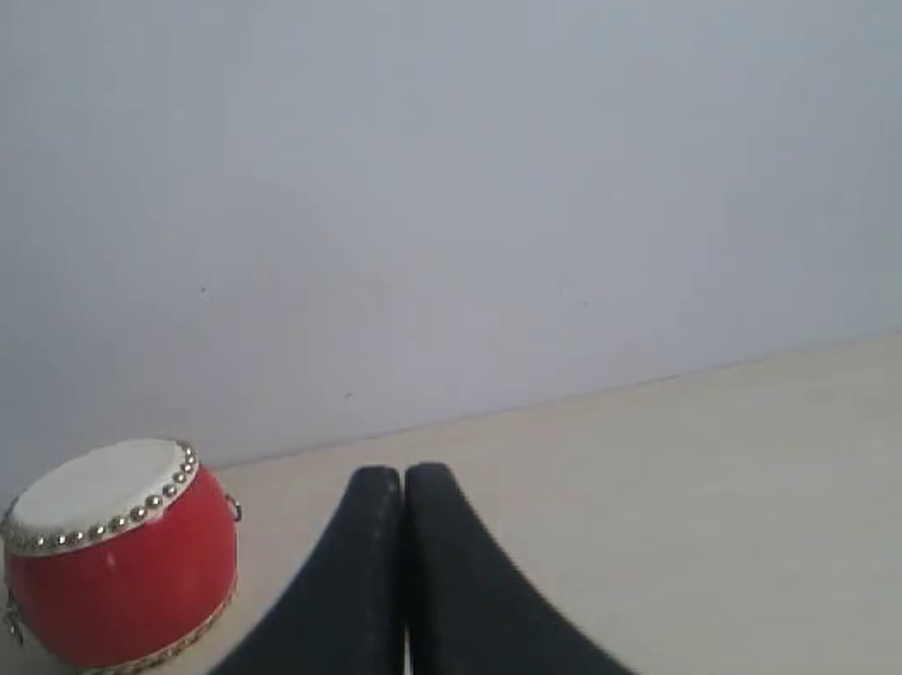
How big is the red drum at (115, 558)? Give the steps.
Actual size ≈ 13.3 cm
Endpoints: (5, 563), (236, 554)
Size in the image = √((236 - 5)² + (563 - 554)²) = 231 px
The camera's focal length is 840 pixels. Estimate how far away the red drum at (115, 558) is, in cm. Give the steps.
Depth = focal length · actual size / size in the image = 840 · 13.3 / 231 = 48.4 cm
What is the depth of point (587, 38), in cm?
60.6
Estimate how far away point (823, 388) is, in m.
0.63
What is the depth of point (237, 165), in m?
0.65
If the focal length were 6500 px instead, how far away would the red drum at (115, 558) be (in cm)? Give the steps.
Depth = focal length · actual size / size in the image = 6500 · 13.3 / 231 = 374.2 cm
